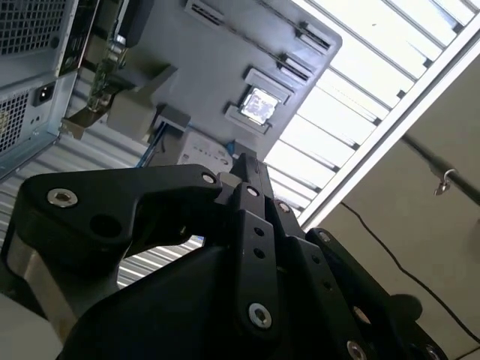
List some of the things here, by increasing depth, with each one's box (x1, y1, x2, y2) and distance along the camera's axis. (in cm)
- gray plastic panel: [0, 0, 77, 90], 22.2 cm
- metal computer case: [0, 0, 98, 178], 24.4 cm
- gray plastic panel: [128, 0, 341, 159], 32.3 cm
- black cable: [81, 58, 98, 73], 33.5 cm
- black metal pole: [402, 134, 480, 206], 51.2 cm

